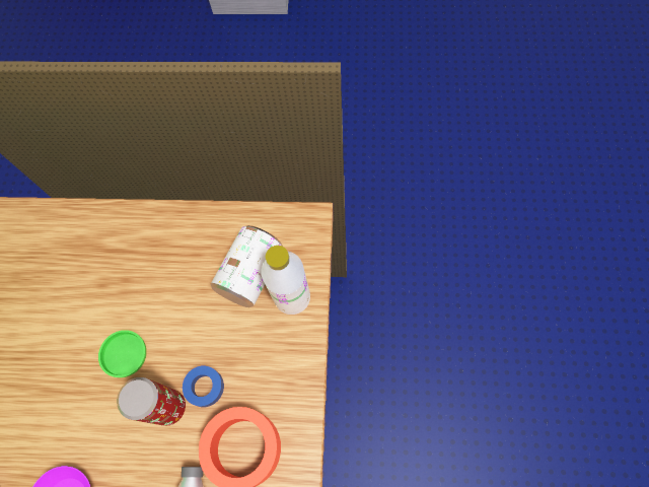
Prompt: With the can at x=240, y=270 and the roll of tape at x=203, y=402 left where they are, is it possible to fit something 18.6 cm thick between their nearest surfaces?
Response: nope

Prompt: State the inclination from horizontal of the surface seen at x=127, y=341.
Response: 0 deg

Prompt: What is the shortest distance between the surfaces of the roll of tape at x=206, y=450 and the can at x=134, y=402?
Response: 4.9 cm

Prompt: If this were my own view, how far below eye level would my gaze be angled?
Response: 68 deg

